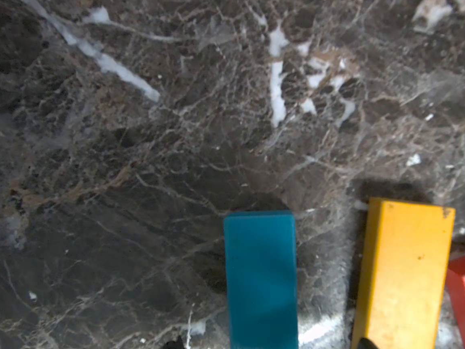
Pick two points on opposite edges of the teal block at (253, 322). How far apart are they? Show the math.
Real size ≈ 2.9 cm
Edge pixels: (229, 324), (297, 321)
Apparent size = sqrt((297 - 229)^2 + (324 - 321)^2) = 68 px
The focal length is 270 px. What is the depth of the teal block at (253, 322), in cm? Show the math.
Depth = focal length * real size / apparent size = 270 * 2.9 / 68 = 11.5 cm
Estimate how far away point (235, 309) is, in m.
0.115
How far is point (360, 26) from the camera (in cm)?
11.7
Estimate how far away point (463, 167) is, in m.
0.121
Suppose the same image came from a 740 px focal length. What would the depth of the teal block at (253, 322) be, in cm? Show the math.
Depth = focal length * real size / apparent size = 740 * 2.9 / 68 = 31.6 cm
